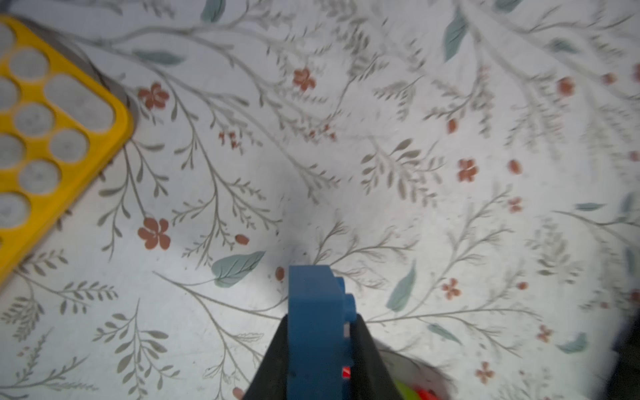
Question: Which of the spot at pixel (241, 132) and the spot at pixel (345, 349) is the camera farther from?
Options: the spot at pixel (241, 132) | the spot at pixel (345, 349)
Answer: the spot at pixel (241, 132)

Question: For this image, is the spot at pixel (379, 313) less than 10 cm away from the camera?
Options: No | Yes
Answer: No

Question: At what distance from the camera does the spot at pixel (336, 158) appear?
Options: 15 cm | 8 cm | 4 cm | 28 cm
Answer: 15 cm

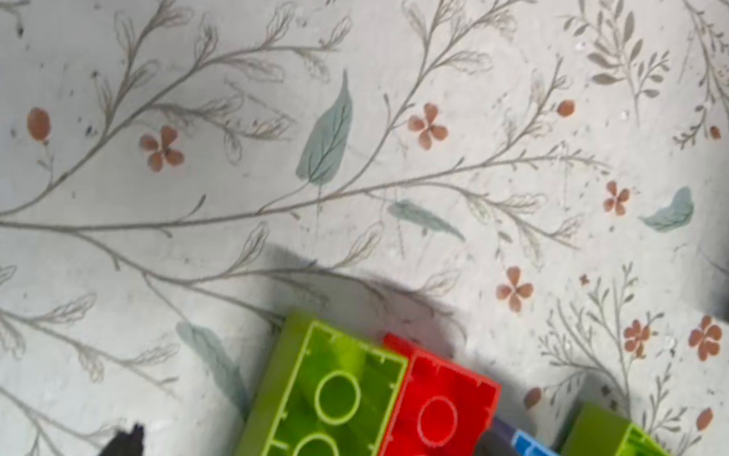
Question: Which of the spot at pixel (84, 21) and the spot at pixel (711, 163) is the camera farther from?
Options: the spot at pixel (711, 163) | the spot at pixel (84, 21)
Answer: the spot at pixel (711, 163)

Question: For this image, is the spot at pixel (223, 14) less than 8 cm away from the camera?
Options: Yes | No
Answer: No

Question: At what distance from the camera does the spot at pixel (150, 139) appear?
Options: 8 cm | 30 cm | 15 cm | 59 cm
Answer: 15 cm

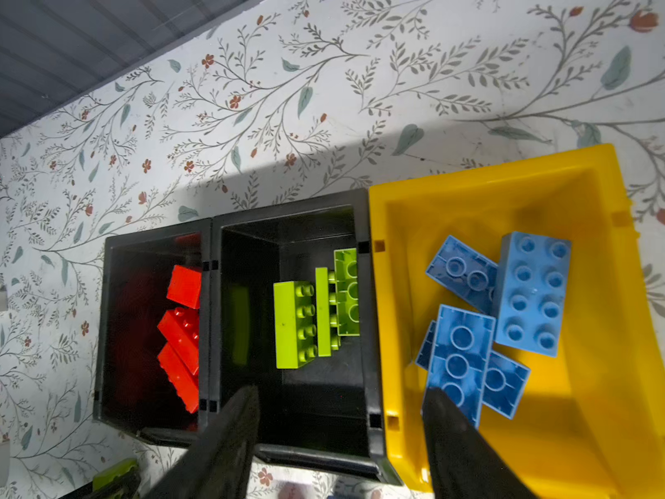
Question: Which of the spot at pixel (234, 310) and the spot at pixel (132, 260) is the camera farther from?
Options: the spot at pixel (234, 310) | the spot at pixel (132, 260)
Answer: the spot at pixel (132, 260)

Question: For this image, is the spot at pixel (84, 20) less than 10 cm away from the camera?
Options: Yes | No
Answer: No

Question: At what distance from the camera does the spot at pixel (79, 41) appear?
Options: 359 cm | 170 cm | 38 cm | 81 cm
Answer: 38 cm

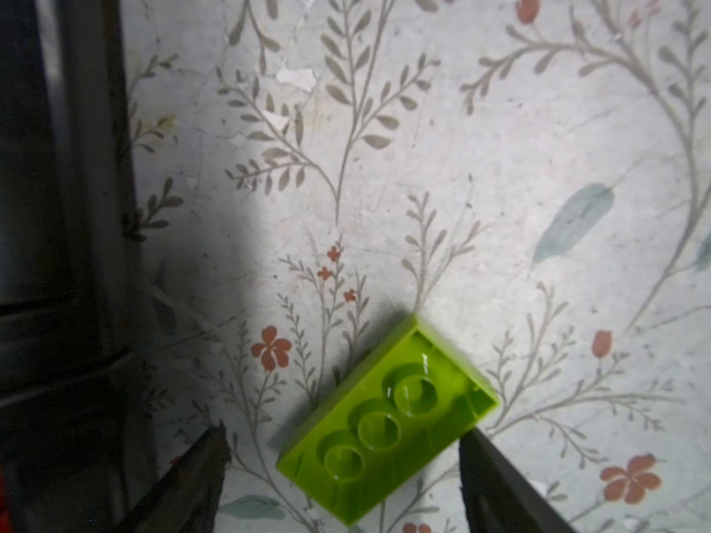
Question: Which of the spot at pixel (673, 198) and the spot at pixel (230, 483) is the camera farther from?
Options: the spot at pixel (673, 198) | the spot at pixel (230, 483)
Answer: the spot at pixel (230, 483)

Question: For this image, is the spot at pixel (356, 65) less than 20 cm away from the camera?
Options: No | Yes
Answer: Yes

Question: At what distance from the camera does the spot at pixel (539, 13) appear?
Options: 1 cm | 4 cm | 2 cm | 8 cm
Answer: 8 cm

